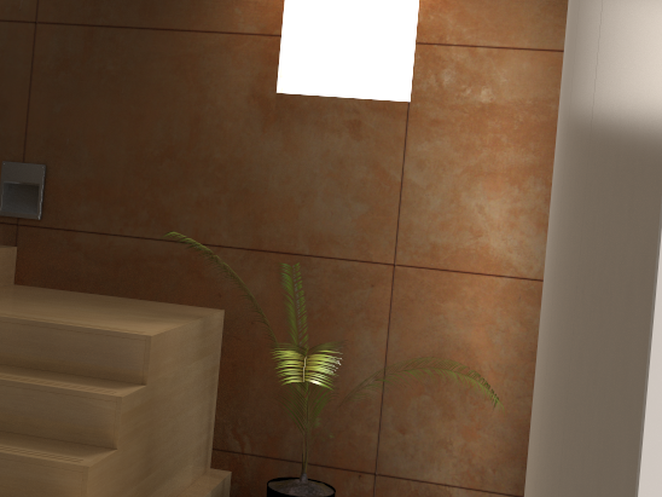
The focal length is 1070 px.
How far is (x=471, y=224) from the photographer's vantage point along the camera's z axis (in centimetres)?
467

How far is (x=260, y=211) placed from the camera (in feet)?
15.8

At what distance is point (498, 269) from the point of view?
4.66m

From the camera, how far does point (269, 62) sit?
4.79 meters

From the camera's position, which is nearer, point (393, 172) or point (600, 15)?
point (600, 15)

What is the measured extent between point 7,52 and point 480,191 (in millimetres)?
2321

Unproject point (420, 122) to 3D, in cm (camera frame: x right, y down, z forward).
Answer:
(39, -55, 469)

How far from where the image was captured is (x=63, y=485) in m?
3.43

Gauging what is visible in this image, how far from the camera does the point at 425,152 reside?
15.4 feet

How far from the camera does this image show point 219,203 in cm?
485

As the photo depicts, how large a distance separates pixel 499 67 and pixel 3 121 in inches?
91.9

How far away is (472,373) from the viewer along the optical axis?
469 centimetres

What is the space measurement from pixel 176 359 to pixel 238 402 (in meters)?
0.72

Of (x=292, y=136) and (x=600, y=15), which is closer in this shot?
(x=600, y=15)

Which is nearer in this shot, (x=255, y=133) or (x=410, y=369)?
(x=410, y=369)

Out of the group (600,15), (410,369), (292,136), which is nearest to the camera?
(600,15)

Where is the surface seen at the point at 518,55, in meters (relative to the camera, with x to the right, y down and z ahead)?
(0.80, -0.83, 4.60)

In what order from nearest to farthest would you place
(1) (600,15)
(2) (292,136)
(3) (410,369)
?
(1) (600,15) → (3) (410,369) → (2) (292,136)

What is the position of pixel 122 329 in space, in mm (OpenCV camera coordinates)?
(-776, 302, 3969)

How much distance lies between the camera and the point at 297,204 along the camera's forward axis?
4.79 m

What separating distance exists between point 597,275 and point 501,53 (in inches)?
142

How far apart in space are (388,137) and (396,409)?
1.18 metres

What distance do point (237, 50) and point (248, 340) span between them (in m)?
1.32
